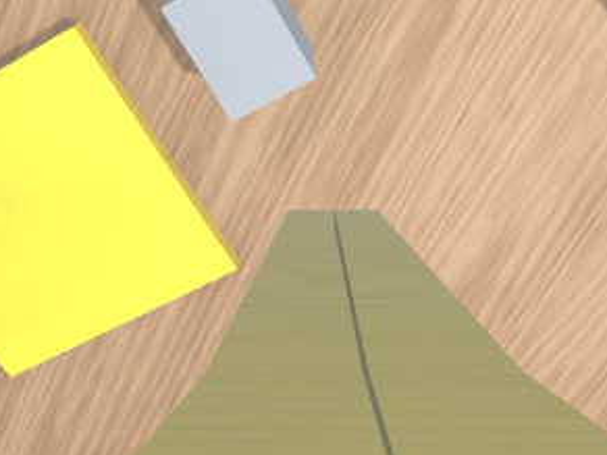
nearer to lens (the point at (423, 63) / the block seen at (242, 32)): The block seen at (242, 32)
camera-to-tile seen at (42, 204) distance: 27 cm
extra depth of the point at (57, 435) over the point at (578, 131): 6 cm
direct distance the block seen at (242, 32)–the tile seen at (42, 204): 10 cm
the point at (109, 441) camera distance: 33 cm
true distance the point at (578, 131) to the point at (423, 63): 6 cm
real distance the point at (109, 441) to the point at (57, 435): 2 cm
